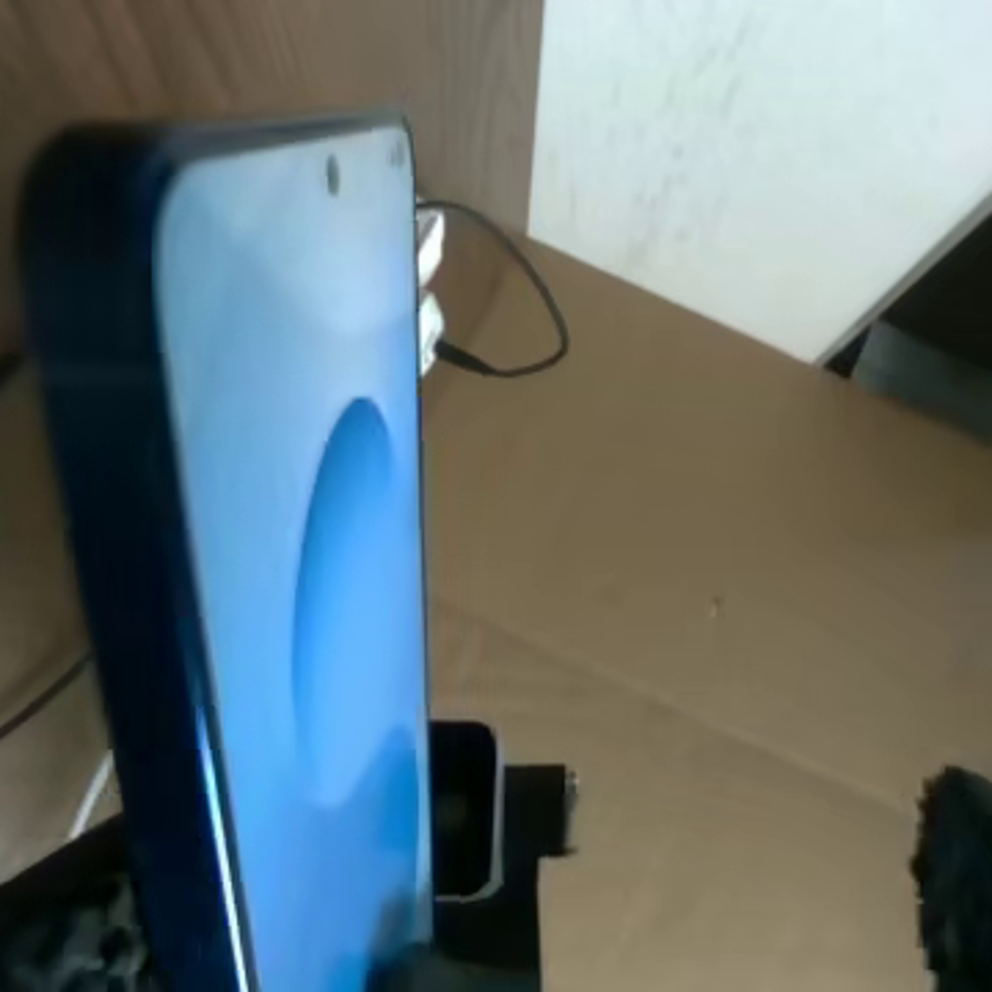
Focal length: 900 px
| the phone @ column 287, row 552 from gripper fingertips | 4.4 centimetres |
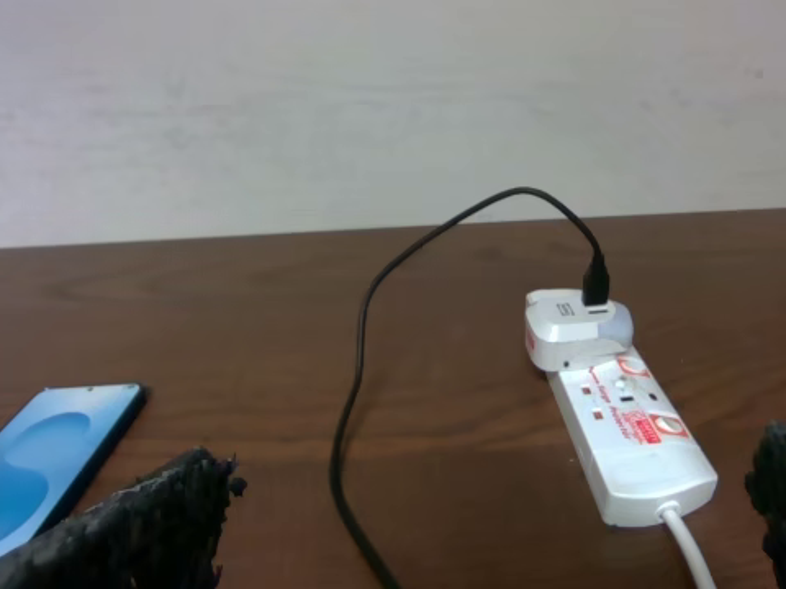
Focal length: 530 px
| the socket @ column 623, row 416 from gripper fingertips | 23.2 centimetres |
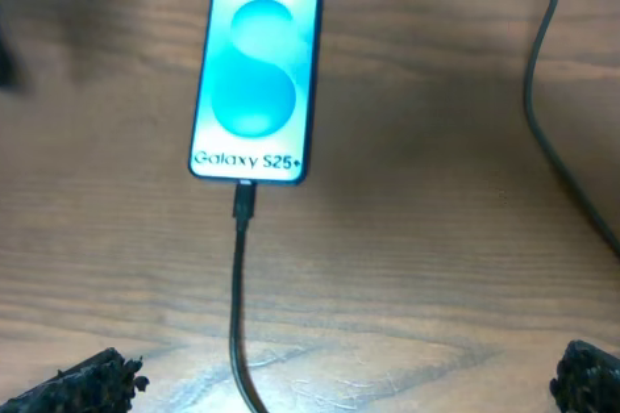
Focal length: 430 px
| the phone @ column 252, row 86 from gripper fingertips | 23.2 centimetres |
